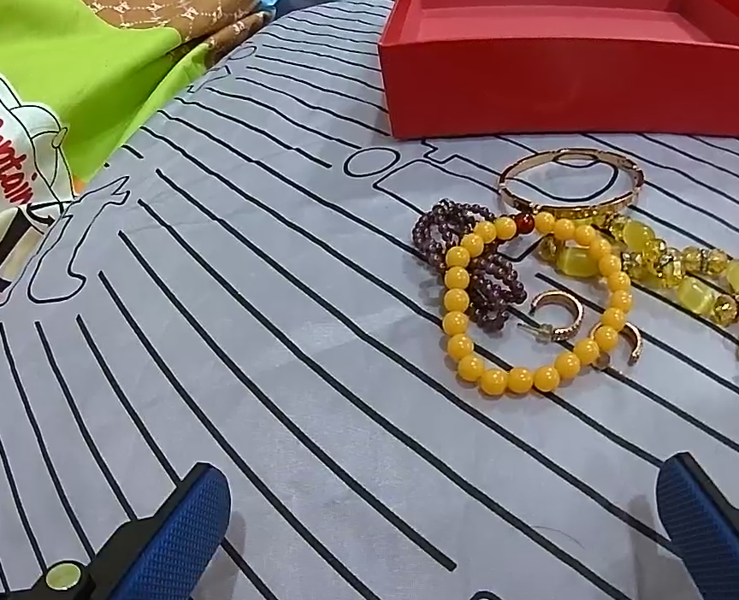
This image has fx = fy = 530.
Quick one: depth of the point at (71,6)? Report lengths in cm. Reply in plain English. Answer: The camera is 33.8 cm from the point at (71,6).
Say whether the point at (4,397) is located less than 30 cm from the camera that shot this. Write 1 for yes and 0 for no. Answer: 1
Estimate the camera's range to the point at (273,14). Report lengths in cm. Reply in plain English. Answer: Close to 52.4 cm.
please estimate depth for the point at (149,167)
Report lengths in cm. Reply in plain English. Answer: The camera is 27.4 cm from the point at (149,167).
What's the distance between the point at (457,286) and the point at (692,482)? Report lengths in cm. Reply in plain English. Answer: It comes to 9.0 cm.
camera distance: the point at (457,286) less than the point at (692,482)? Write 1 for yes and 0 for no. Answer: 0
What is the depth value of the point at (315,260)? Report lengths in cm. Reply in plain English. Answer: Roughly 19.6 cm.
